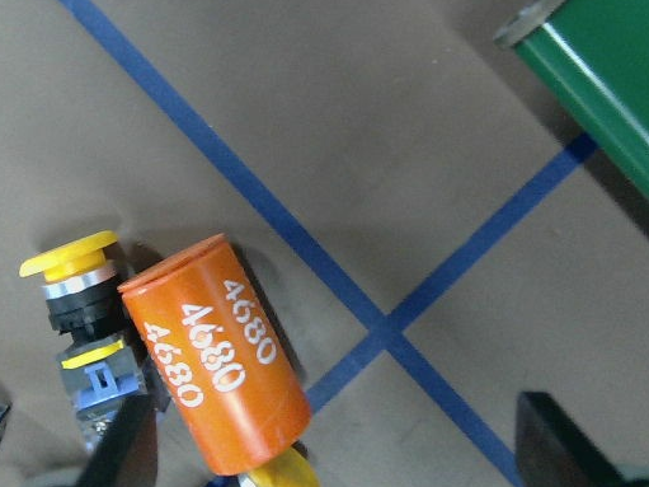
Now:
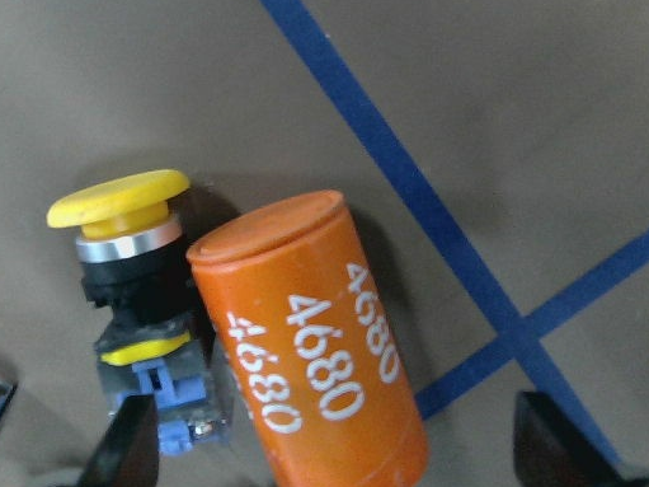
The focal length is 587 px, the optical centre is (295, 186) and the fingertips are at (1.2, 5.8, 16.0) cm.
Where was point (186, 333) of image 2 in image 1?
[119, 342]
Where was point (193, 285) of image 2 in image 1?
[125, 309]
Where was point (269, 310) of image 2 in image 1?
[170, 317]
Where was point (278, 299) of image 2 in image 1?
[175, 308]
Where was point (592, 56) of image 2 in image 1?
[402, 118]
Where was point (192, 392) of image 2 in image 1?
[129, 386]
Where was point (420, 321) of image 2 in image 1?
[309, 325]
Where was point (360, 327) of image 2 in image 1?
[238, 324]
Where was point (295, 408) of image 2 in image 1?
[197, 386]
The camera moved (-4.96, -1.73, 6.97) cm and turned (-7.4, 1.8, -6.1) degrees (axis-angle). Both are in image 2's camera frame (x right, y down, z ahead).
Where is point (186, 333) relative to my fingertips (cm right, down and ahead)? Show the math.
Match in image 1: (119, 342)
Lens distortion: small
Without the rotation = (119, 342) rotated by (7.4, -1.8, 6.1) degrees = (92, 244)
Parallax in x = 92 - 186 = -94 px
Pixels from centre = 92 - 295 = -203 px
Depth = (focal length * move right - pixels from centre * move ahead) / parallax = (587 * (-4.96) - (-203) * 6.97) / (-94) = (-2911.52 - (-1414.91)) / (-94) = -1496.61 / (-94) = 15.9 cm
Right of the camera = (x - centre x) * depth / focal length = (186 - 295) * 15.9 / 587 = -3.0 cm
Down from the camera = (y - centre y) * depth / focal length = (333 - 186) * 15.9 / 587 = 4.0 cm
From the fingertips = (right, down, depth) - fingertips = (-3.0, 4.0, 15.9) - (1.2, 5.8, 16.0) = (-4.2, -1.8, -0.1) cm
Between the fingers? no
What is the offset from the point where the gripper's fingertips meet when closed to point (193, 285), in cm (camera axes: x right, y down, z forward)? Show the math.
Match in image 1: (125, 309)
Lens distortion: small
Without the rotation = (125, 309) rotated by (7.4, -1.8, 6.1) degrees = (100, 213)
Parallax in x = 100 - 193 = -93 px
Pixels from centre = 100 - 295 = -195 px
Depth = (focal length * move right - pixels from centre * move ahead) / parallax = (587 * (-4.96) - (-195) * 6.97) / (-93) = (-2911.52 - (-1359.15)) / (-93) = -1552.37 / (-93) = 16.7 cm
Right of the camera = (x - centre x) * depth / focal length = (193 - 295) * 16.7 / 587 = -2.9 cm
Down from the camera = (y - centre y) * depth / focal length = (285 - 186) * 16.7 / 587 = 2.8 cm
From the fingertips = (right, down, depth) - fingertips = (-2.9, 2.8, 16.7) - (1.2, 5.8, 16.0) = (-4.1, -3.0, 0.7) cm
Between the fingers? no
